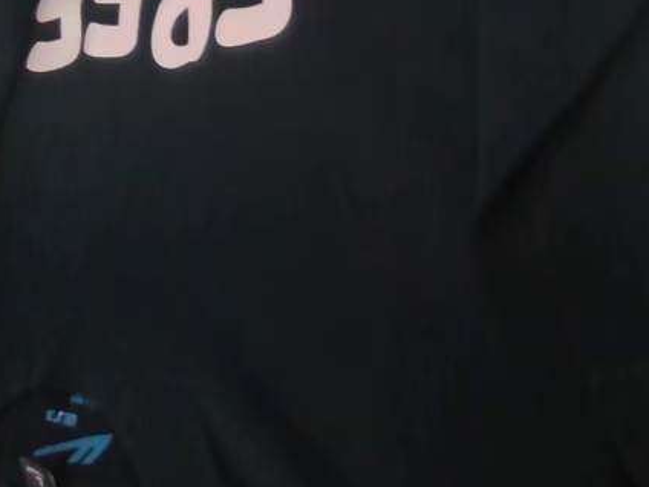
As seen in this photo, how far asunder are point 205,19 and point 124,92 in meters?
0.047

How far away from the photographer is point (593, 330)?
215 millimetres

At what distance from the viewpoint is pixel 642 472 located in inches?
7.97

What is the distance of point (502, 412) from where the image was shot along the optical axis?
0.745ft

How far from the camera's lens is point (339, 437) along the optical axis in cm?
25.9

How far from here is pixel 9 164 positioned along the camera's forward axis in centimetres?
39.7

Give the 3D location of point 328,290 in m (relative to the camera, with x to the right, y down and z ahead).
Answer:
(0.001, 0.014, 0.270)

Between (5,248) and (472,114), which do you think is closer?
(472,114)

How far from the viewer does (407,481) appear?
242 mm

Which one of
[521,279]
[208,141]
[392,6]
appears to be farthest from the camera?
[208,141]

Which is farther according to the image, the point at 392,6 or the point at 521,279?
the point at 392,6

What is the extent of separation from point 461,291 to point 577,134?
50 mm

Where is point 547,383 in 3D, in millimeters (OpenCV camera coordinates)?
(53, 33, 220)

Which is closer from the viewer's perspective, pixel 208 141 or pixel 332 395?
pixel 332 395

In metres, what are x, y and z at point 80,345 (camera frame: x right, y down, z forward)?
(-0.087, 0.036, 0.343)

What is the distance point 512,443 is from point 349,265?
7.1cm

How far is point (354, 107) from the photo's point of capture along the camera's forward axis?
275mm

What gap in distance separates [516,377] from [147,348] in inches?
5.54

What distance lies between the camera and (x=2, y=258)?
38.8 cm

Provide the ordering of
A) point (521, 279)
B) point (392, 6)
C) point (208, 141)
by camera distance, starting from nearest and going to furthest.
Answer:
point (521, 279), point (392, 6), point (208, 141)

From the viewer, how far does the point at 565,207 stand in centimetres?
22.4

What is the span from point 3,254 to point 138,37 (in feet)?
0.349
